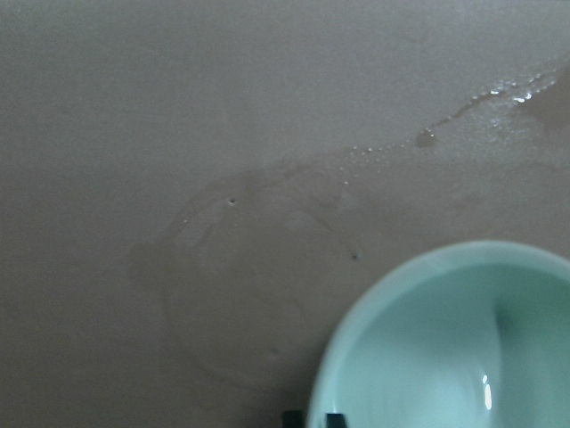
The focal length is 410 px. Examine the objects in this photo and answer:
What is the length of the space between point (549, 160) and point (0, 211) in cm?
23.1

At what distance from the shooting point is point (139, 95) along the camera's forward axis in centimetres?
17.2

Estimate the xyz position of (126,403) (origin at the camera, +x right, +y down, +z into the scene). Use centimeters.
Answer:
(-6.3, 7.4, 16.4)

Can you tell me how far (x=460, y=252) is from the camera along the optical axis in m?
0.172

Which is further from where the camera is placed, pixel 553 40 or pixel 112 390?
pixel 553 40

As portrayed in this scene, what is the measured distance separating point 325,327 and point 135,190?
0.096 meters

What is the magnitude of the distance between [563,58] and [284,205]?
0.463ft

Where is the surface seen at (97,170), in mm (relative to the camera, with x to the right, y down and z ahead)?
(-77, -19, 169)

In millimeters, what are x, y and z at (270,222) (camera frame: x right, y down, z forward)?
(-6, 2, 172)

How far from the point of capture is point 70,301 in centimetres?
16.5

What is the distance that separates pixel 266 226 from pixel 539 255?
0.115m

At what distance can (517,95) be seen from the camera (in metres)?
0.181

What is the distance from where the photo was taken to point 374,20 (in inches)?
7.09

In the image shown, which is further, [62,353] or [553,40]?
[553,40]

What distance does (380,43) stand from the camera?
0.179m

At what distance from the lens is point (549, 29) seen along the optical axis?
0.604 ft

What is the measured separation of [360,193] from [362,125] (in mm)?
29

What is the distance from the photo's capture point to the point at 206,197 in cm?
17.1

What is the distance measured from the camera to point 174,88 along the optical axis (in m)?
0.173

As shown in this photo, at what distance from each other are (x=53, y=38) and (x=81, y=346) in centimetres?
12.7
